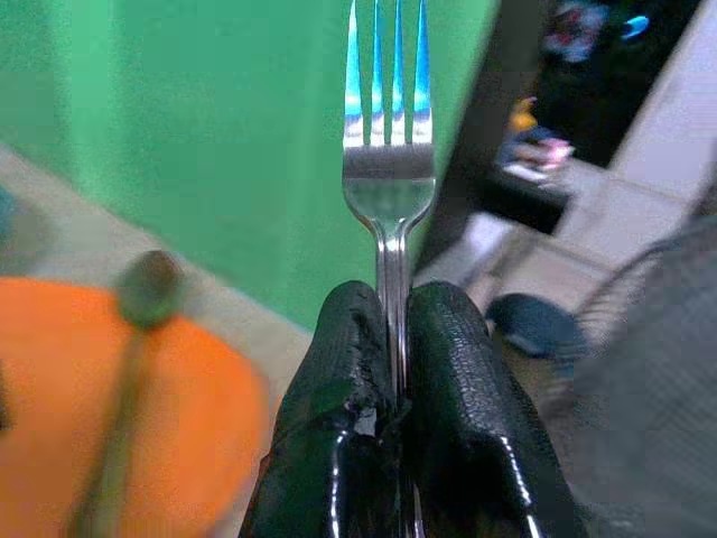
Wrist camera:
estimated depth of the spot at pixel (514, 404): 0.06 meters
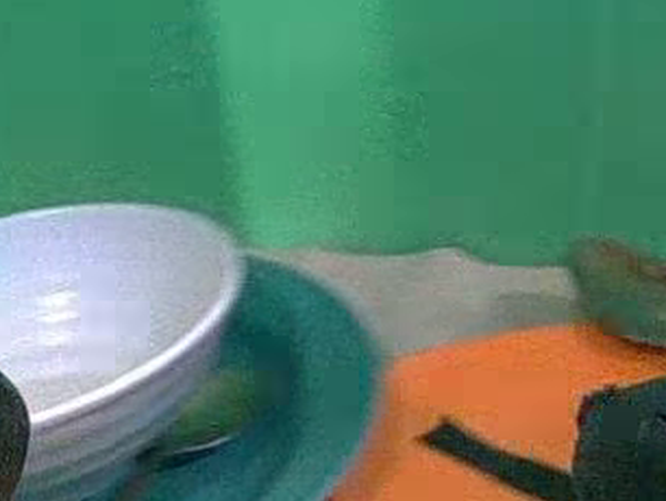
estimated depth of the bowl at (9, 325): 0.31 meters
